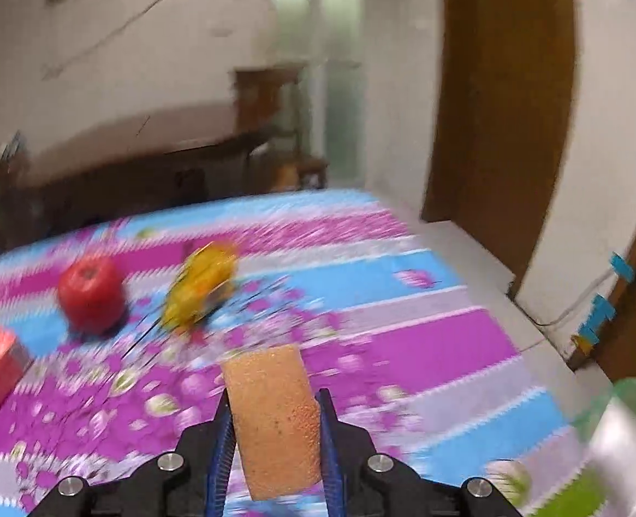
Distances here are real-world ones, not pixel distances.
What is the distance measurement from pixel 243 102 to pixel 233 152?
1.053 metres

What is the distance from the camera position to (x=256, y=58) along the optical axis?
5.995 feet

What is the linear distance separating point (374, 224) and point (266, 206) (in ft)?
0.556

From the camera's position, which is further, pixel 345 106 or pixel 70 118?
pixel 345 106

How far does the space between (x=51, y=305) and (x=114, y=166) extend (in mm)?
694

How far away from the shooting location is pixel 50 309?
11.96 inches

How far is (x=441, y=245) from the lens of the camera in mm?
1888

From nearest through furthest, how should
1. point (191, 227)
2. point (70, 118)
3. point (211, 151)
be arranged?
point (191, 227), point (211, 151), point (70, 118)

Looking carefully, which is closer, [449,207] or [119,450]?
[119,450]

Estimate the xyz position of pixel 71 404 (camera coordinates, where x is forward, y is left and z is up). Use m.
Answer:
(0.208, 0.208, -0.117)

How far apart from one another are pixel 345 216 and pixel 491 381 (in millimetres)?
319

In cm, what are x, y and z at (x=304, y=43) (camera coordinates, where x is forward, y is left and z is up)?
(192.8, 4.0, 144.9)

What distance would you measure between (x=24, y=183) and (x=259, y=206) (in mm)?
909

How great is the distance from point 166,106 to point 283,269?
1901 mm

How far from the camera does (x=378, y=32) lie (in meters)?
1.951

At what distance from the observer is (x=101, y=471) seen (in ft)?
0.550

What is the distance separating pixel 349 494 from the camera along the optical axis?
0.207ft

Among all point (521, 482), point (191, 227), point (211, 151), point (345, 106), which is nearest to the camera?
point (521, 482)

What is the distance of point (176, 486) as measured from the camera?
0.060 metres

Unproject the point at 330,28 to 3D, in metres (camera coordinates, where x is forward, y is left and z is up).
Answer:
(1.914, -0.140, 1.588)

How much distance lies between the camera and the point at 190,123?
120.8 cm

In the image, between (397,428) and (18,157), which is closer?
(397,428)

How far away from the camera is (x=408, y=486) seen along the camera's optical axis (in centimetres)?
6.2
